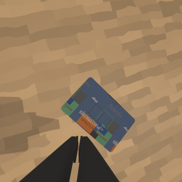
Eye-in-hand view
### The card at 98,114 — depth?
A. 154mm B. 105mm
A

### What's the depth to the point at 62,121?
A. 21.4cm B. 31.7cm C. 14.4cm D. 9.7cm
C

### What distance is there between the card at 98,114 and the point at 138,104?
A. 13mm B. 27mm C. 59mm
C

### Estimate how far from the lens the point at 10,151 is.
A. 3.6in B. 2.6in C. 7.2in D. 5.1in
D

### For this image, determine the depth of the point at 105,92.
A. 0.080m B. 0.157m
B

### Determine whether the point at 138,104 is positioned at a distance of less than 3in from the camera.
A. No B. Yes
A

